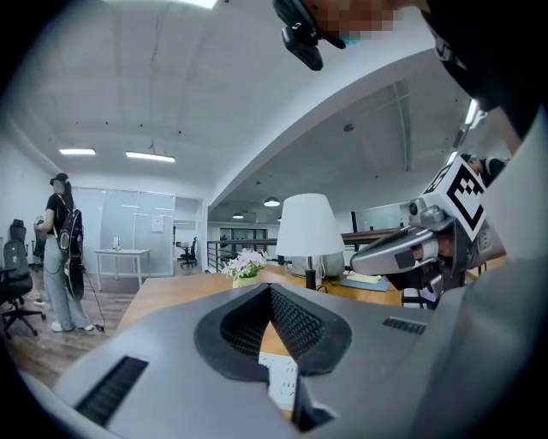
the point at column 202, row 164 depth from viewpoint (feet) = 12.8
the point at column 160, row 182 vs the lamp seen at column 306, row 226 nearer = lamp seen at column 306, row 226
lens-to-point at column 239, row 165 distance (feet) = 7.6
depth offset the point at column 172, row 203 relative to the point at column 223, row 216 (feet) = -6.2
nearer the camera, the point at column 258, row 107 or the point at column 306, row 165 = point at column 258, row 107
